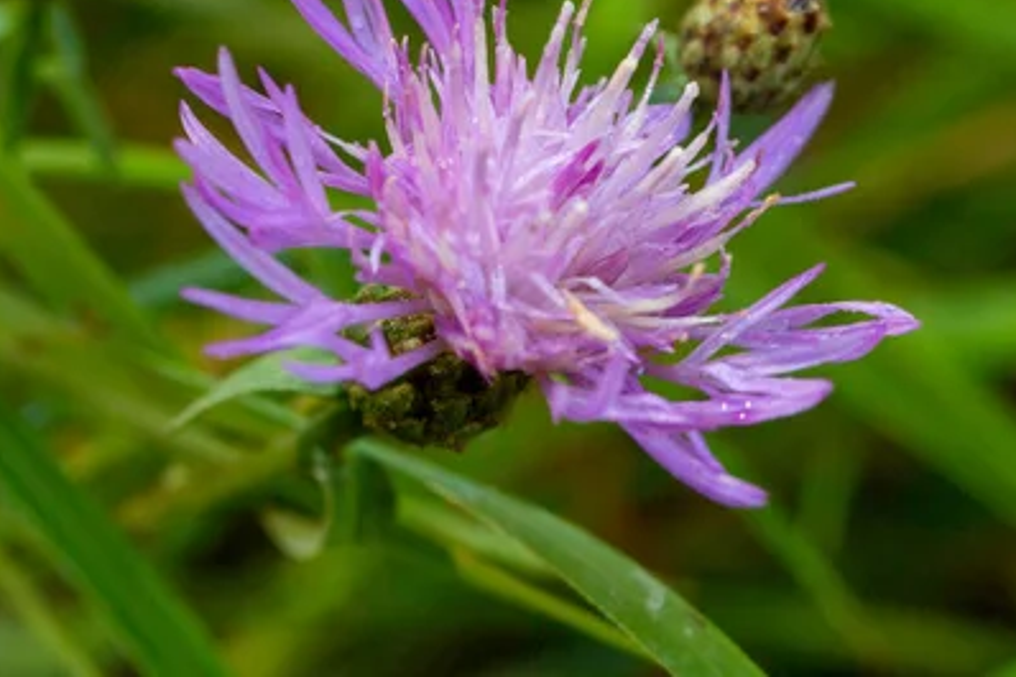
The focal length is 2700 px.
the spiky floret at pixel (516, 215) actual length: 4 cm
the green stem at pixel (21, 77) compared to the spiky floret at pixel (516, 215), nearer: The spiky floret
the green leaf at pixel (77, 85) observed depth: 18 cm
